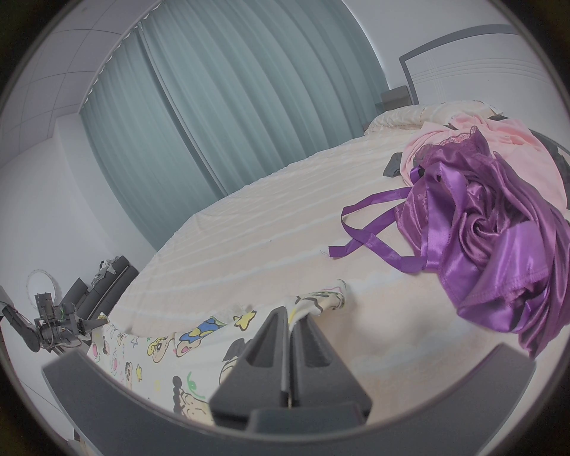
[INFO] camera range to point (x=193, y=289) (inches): 11.1
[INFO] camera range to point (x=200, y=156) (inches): 47.6
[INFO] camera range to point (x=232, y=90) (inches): 36.1
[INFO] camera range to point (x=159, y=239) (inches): 69.7
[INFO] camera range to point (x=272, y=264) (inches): 9.3
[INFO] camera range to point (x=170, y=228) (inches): 65.4
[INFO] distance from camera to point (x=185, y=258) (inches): 17.5
